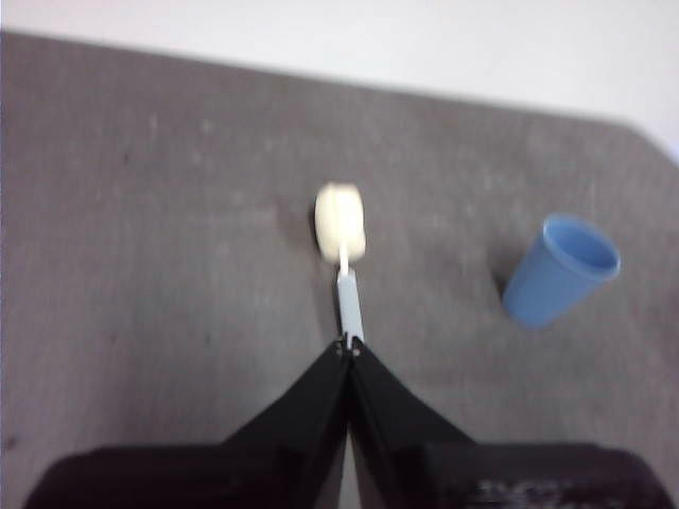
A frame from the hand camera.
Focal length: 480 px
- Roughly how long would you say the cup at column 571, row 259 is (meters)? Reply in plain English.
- About 0.130 m.
